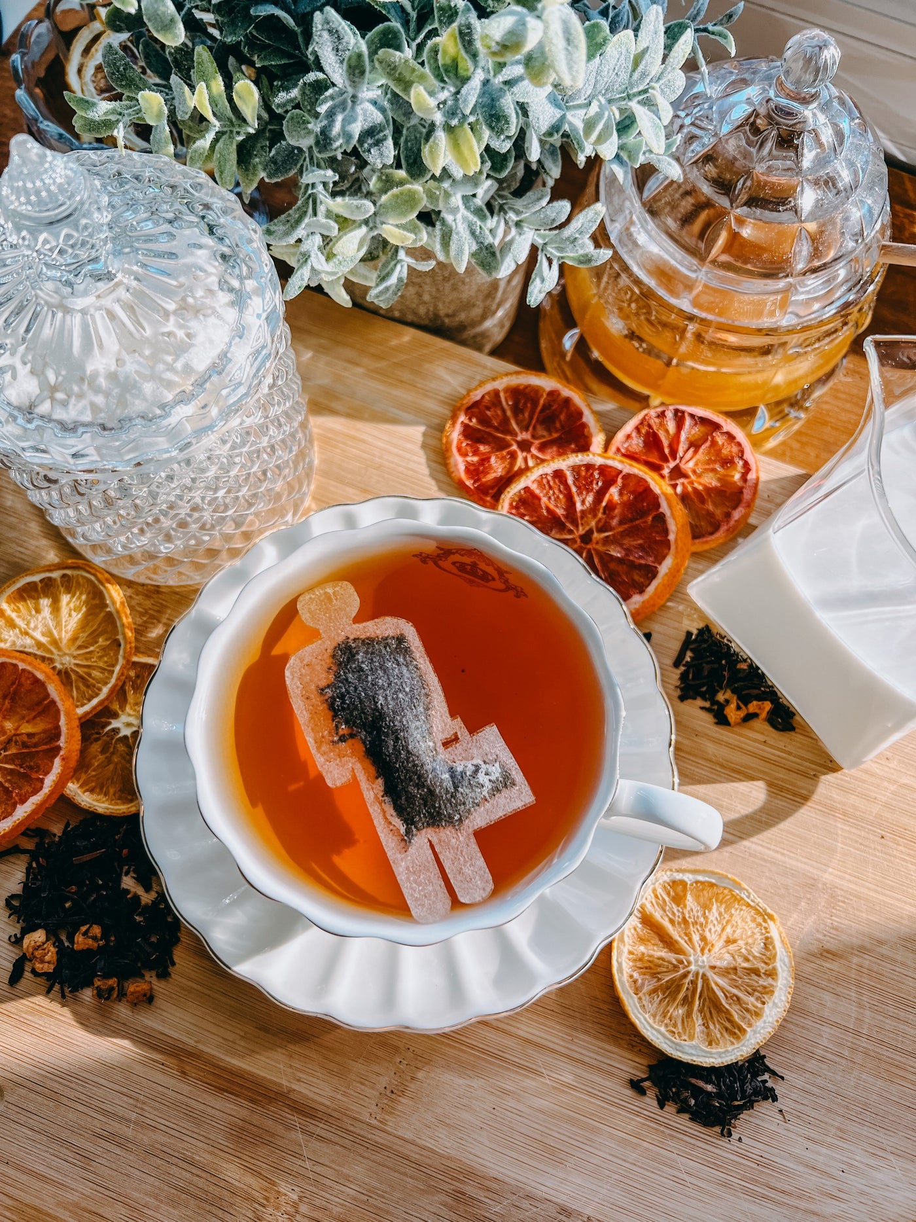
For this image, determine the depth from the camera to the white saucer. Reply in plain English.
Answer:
34.6 centimetres from the camera.
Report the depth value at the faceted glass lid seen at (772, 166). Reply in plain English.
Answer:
37.1 centimetres.
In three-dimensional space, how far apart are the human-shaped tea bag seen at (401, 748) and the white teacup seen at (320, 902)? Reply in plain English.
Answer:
Around 4.7 centimetres, point to point.
